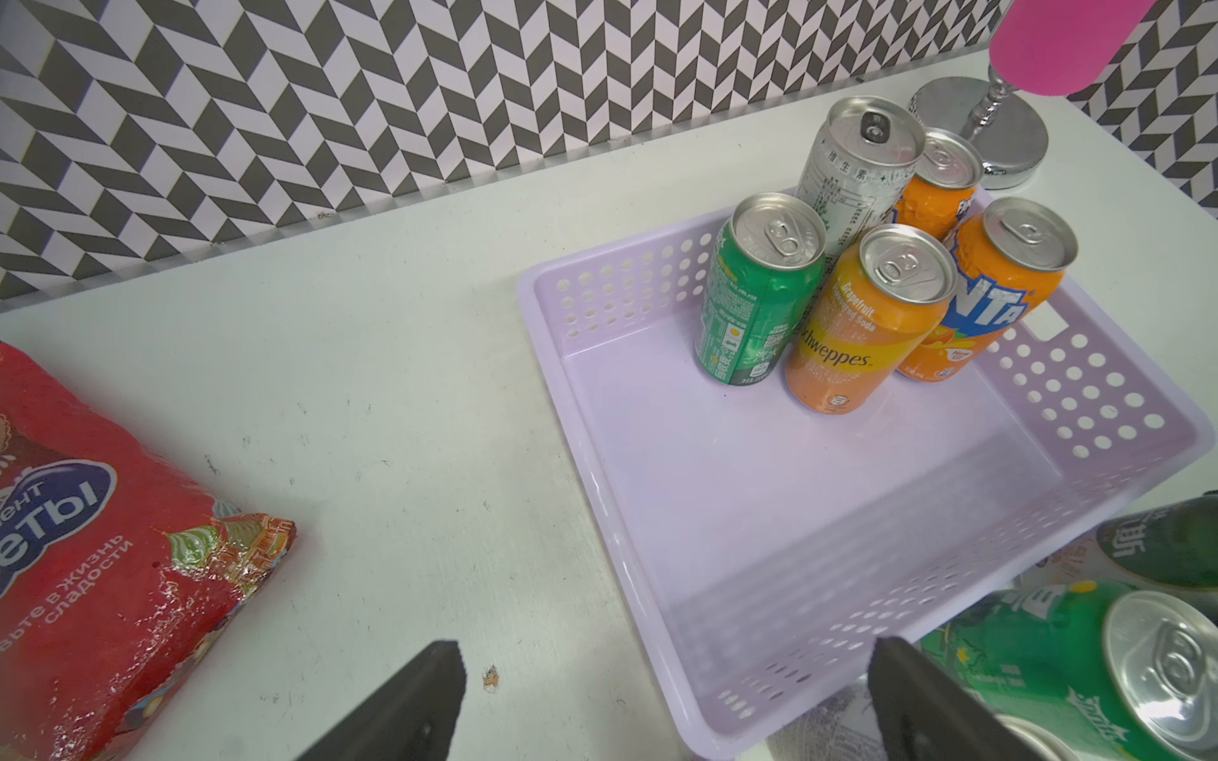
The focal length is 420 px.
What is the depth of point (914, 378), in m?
0.337
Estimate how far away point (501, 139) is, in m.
0.413
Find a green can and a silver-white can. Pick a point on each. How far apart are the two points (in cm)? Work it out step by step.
Green can: pixel (767, 267), depth ≈ 23.6 cm
Silver-white can: pixel (869, 146), depth ≈ 23.0 cm
Offset in the image plane ≈ 7.9 cm
Depth offset = 23.6 - 23.0 = 0.6 cm
Total distance = √(offset in the image plane² + depth offset²) = √(7.9² + 0.6²) = 7.9 cm
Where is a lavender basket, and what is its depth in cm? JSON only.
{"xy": [797, 532], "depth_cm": 28.9}
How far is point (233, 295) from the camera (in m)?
0.349
